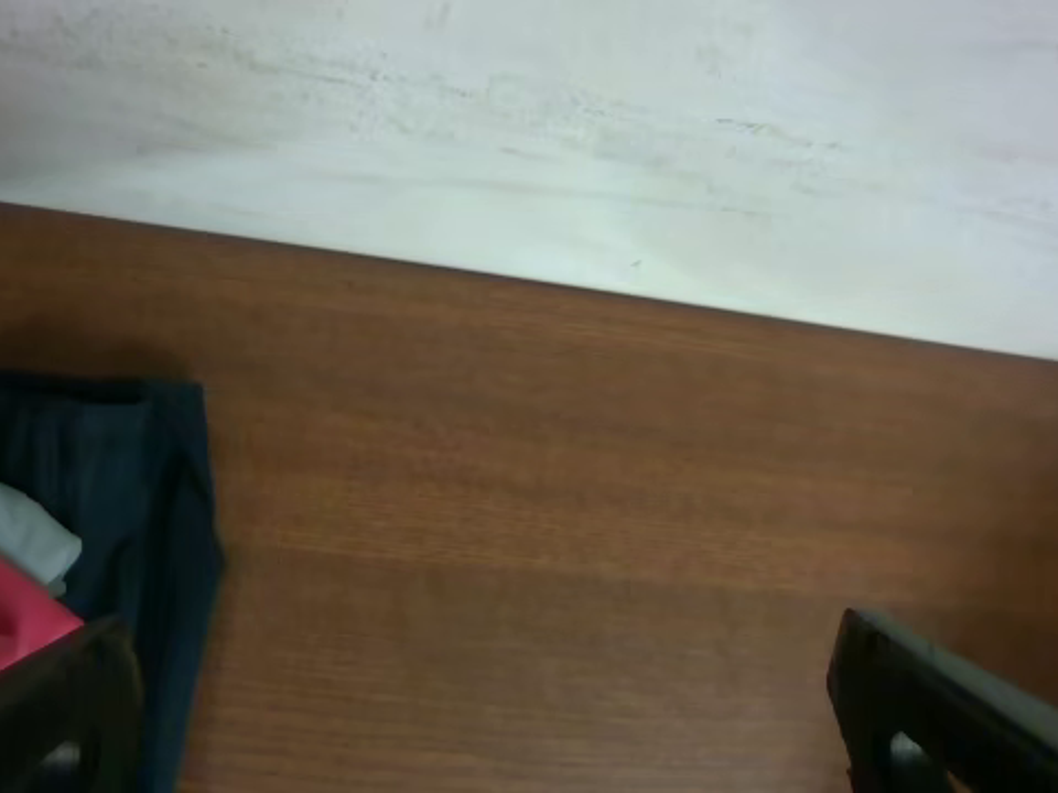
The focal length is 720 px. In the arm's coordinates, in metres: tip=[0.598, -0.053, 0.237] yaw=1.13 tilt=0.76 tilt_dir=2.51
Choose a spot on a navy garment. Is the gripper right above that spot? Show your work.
Navy garment: pixel (95, 443)
Spot straight below the gripper: (392, 622)
Error right in the image ≈ -0.121 m
Error up in the image ≈ 0.067 m
Image right, in the arm's axes = (cos(yaw), sin(yaw)) = (cos(1.13), sin(1.13)) = (0.427, 0.904)
Image up, in the arm's axes = (-sin(yaw), cos(yaw)) = (-0.904, 0.427)
Move = error right × image right + error up × image up = -0.121 × (0.427, 0.904) + 0.067 × (-0.904, 0.427) = (-0.112, -0.081) m
Goal = tip + move = (0.598, -0.053) + (-0.112, -0.081) = (0.486, -0.134) m
Distance to move = √((-0.112)² + (-0.081)²) = 0.138 m
Lined up (within 0.02 m)? 0.138 ≥ 0.02, so no
